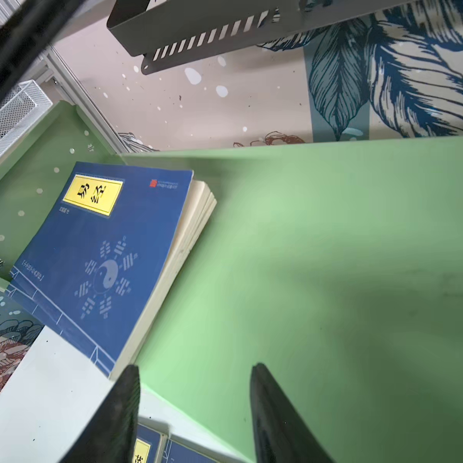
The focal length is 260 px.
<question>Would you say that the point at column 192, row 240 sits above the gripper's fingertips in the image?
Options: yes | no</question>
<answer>yes</answer>
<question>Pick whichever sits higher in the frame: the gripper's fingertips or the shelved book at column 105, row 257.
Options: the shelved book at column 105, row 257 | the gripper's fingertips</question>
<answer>the shelved book at column 105, row 257</answer>
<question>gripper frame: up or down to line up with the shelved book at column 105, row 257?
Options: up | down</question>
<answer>down</answer>
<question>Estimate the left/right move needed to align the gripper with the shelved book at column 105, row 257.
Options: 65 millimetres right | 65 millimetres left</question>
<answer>65 millimetres left</answer>
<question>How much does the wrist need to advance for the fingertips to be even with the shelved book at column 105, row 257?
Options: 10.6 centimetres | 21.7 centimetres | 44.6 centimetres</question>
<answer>10.6 centimetres</answer>
